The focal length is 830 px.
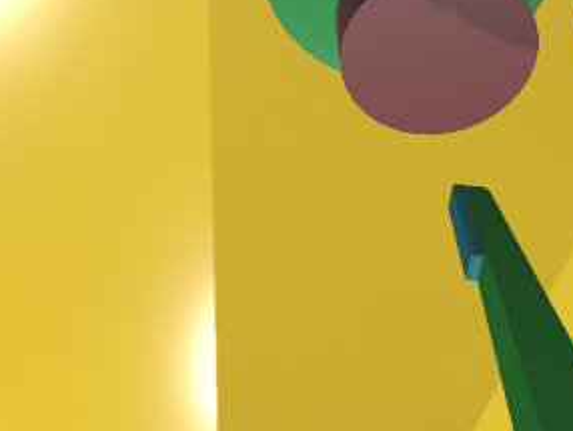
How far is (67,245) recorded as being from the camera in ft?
1.04

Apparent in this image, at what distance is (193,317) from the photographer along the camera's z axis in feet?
1.13

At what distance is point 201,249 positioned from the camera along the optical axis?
318 millimetres

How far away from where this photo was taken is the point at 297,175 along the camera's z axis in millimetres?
293

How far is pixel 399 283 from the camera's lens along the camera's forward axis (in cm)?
33.0

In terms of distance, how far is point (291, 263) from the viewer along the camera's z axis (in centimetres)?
32.3

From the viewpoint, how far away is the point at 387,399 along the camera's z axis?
378 mm

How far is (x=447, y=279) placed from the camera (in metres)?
0.33

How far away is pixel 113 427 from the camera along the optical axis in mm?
394
